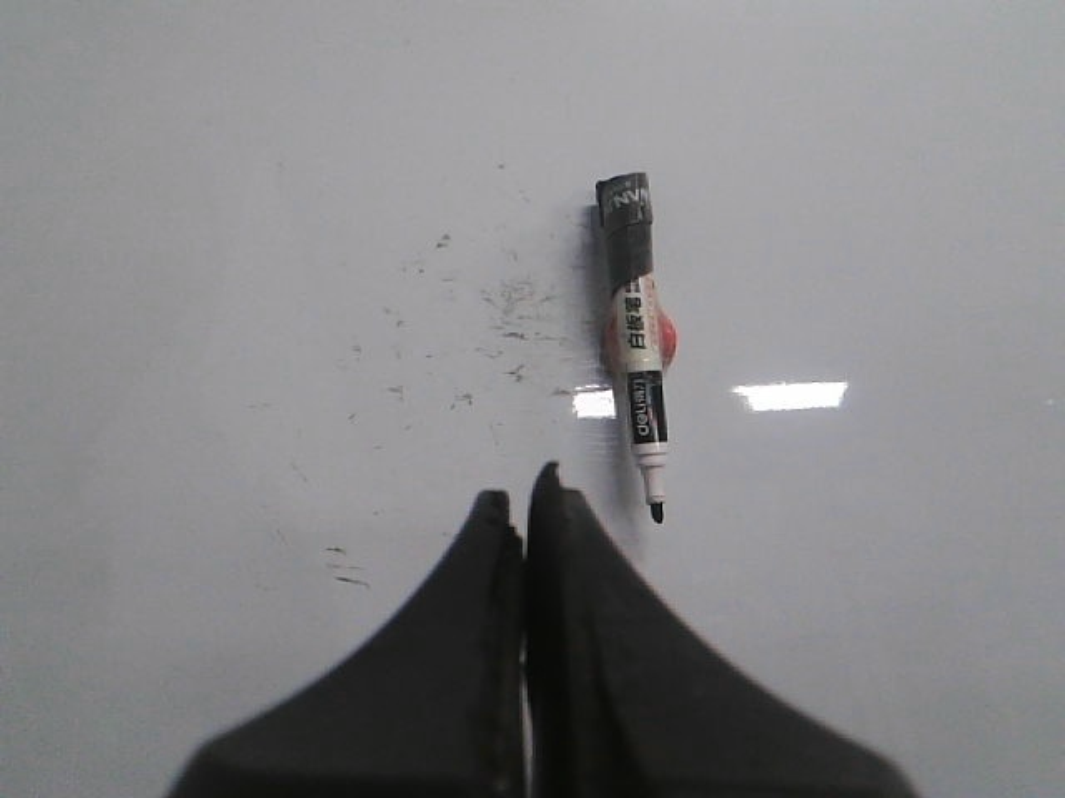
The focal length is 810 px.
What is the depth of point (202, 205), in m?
0.347
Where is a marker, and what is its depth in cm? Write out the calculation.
Position in the image: (641, 336)
Edge pixels: (630, 173), (649, 505)
Span in the image = √((649 − 630)² + (505 − 173)²) = 333 px
Actual span ≈ 13.1 cm
Depth = focal length × actual span ÷ span in the image = 810 × 13.1 ÷ 333 = 31.9 cm
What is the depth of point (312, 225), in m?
0.347
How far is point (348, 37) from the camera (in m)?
0.356
